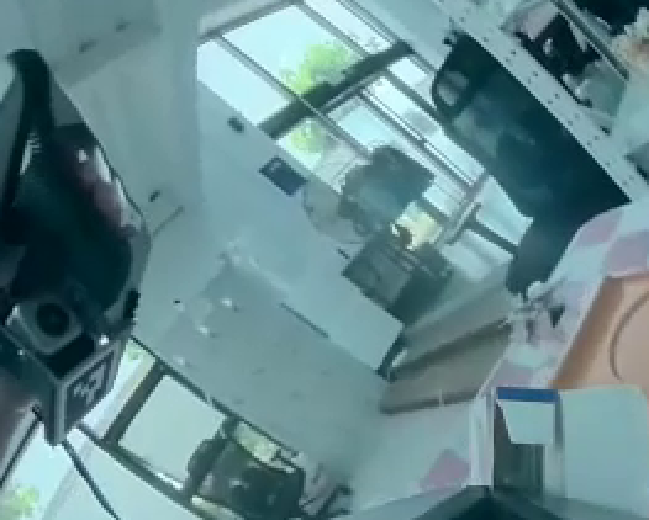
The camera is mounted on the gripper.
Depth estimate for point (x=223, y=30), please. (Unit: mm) Approximately 5095 millimeters
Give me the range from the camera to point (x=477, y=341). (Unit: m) Approximately 1.981 meters
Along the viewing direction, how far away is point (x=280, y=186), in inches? Approximately 167.7 inches
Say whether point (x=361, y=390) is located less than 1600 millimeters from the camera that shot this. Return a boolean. False
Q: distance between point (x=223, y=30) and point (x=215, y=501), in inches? Approximately 212.6 inches
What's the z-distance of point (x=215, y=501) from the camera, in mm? Approximately 3051 millimeters
